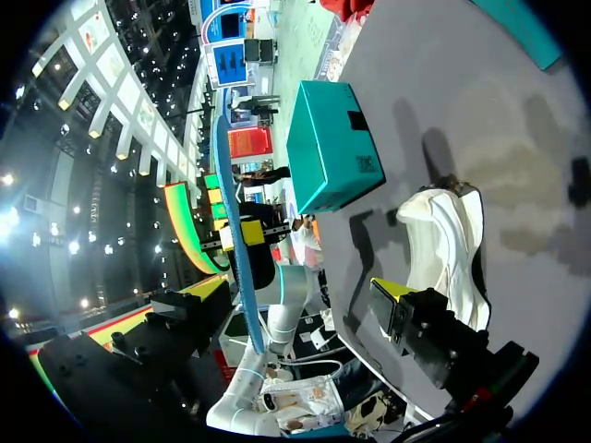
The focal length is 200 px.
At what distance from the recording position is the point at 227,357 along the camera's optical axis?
12.827ft

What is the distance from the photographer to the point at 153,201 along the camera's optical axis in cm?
600.4

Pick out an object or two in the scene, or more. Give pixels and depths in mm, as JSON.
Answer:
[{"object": "shoe", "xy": [442, 241], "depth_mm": 172}]

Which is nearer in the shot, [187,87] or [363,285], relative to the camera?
[363,285]

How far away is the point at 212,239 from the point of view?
25.7 cm

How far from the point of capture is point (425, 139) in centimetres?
26.4

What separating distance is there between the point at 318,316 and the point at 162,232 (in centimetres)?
692.0

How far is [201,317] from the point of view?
7.3cm

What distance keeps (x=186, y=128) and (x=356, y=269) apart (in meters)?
9.338

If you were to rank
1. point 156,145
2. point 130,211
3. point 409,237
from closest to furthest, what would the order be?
1. point 409,237
2. point 130,211
3. point 156,145

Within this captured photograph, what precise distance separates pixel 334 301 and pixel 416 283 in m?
0.715

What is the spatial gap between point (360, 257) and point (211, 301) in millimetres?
550

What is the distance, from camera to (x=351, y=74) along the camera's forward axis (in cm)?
42.7

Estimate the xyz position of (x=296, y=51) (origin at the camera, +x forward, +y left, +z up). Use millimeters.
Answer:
(2984, 20, 3290)

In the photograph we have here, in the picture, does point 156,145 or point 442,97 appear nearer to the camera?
point 442,97

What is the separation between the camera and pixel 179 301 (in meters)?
0.067

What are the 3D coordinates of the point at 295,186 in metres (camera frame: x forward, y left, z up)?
(0.739, 0.007, 0.099)

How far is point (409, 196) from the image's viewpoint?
0.334m
